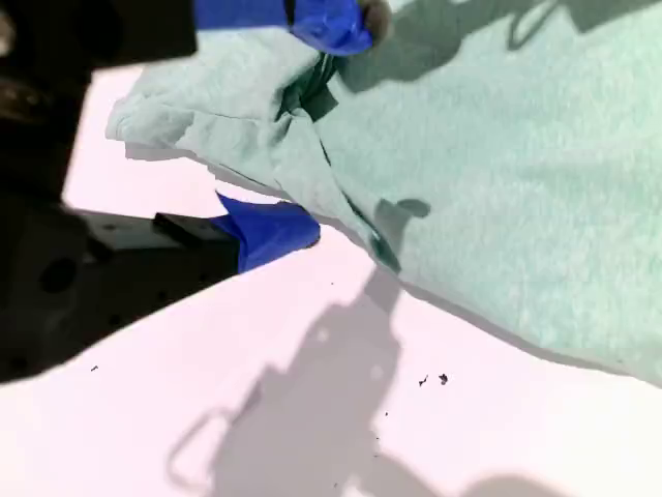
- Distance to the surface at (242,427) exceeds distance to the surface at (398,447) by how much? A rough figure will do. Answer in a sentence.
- The extra depth of the surface at (242,427) over the surface at (398,447) is 3 centimeters.
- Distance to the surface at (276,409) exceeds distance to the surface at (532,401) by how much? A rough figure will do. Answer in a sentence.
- The extra depth of the surface at (276,409) over the surface at (532,401) is 4 centimeters.
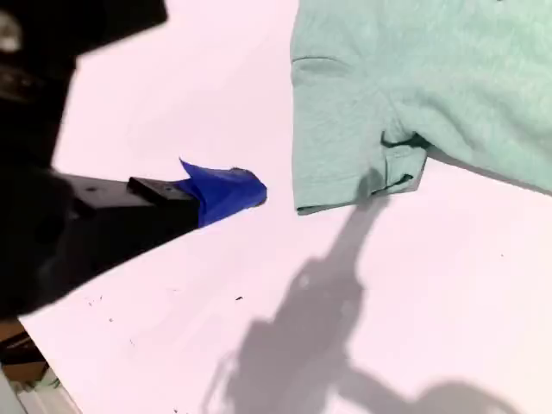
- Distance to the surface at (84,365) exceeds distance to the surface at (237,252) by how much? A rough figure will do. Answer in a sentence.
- The extra depth of the surface at (84,365) over the surface at (237,252) is 7 centimeters.
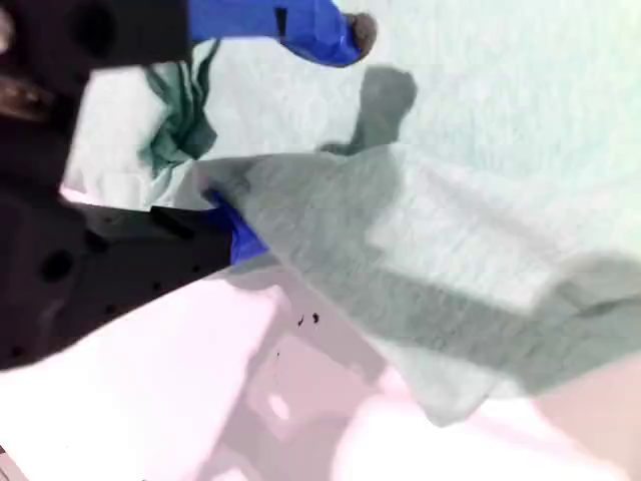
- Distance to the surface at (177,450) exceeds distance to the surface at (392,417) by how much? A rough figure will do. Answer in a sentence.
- The extra depth of the surface at (177,450) over the surface at (392,417) is 8 centimeters.
